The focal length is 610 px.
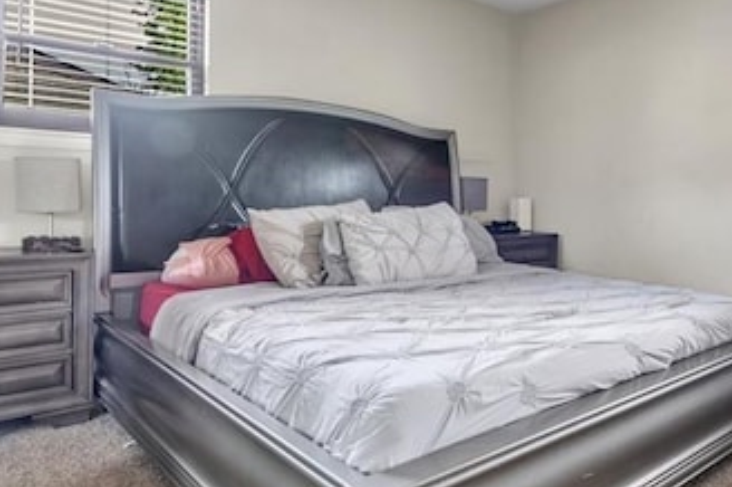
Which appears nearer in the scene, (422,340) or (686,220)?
(422,340)

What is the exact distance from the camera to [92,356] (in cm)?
305

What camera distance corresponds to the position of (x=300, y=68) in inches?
154

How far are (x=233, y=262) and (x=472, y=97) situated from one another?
2.51 m

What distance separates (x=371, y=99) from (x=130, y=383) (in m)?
2.37

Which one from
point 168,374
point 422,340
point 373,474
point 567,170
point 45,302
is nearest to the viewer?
point 373,474

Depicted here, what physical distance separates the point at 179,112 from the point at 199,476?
199 centimetres

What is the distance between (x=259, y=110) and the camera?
3620 mm

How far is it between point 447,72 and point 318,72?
1114 millimetres

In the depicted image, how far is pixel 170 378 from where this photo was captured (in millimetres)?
2257

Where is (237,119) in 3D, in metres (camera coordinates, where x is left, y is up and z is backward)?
(0.66, 0.68, -3.55)

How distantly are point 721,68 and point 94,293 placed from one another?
11.9 ft

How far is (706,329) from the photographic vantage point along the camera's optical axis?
2085mm

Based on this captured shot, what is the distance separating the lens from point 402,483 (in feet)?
4.25

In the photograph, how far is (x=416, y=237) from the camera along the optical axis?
3.12 m

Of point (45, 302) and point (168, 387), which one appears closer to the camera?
point (168, 387)

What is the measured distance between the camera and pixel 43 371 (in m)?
2.96

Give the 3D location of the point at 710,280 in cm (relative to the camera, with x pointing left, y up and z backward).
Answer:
(-218, -24, -352)

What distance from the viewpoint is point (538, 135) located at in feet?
15.6

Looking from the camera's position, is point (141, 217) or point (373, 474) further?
point (141, 217)

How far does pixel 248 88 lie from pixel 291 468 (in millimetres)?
2698

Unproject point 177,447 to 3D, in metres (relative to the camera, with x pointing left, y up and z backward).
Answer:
(0.58, -0.66, -2.20)

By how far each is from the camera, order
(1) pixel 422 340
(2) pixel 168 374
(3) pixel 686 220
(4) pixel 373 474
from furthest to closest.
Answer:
(3) pixel 686 220
(2) pixel 168 374
(1) pixel 422 340
(4) pixel 373 474
